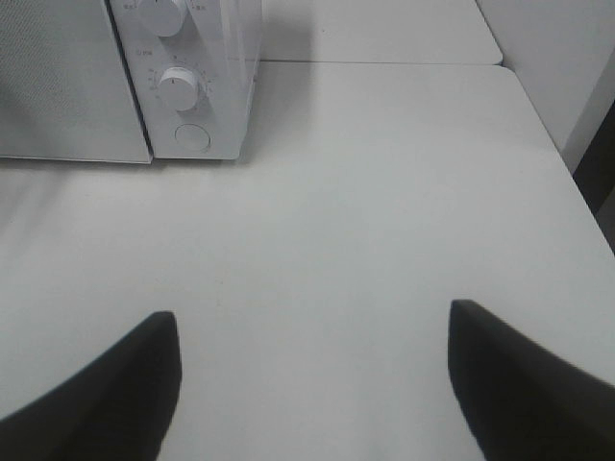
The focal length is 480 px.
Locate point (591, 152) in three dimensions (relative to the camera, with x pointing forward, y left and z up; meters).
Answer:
(0.568, -0.332, 0.071)

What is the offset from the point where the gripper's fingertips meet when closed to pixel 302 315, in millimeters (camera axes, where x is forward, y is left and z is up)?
(280, 5, -54)

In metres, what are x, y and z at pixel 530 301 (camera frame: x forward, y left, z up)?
(0.411, -0.189, -0.075)

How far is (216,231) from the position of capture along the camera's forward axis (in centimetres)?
46.4

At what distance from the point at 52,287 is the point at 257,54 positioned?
389 millimetres

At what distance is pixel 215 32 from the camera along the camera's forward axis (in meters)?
0.416

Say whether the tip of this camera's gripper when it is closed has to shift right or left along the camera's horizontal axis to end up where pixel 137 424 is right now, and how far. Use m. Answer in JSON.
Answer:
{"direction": "left", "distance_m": 0.033}

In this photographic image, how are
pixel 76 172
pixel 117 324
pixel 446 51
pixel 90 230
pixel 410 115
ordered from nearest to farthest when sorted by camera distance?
pixel 117 324 < pixel 90 230 < pixel 76 172 < pixel 410 115 < pixel 446 51

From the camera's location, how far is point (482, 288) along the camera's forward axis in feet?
1.376

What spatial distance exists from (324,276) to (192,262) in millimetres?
121

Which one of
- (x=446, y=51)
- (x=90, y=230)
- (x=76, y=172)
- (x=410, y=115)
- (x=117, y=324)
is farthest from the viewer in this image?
(x=446, y=51)

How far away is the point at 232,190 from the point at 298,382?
22.1cm

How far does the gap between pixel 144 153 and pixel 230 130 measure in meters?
0.100

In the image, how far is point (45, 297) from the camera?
0.414 m

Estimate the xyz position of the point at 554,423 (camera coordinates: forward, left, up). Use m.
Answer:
(0.075, -0.038, -0.033)

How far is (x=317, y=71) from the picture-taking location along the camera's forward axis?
0.668 meters

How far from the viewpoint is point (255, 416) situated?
0.343 m

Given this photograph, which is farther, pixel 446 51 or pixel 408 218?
pixel 446 51

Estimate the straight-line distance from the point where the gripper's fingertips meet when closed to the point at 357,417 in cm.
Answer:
25.1

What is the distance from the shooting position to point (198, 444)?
331mm

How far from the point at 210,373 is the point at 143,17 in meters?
0.286

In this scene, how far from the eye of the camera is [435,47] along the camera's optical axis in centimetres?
71.1

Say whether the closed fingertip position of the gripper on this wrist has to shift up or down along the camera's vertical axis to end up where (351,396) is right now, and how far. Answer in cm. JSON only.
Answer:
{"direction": "down", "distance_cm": 10.2}

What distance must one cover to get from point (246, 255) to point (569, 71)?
0.427 meters

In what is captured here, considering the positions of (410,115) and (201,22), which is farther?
(410,115)

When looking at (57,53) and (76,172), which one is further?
(76,172)

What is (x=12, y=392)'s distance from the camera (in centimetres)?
35.7
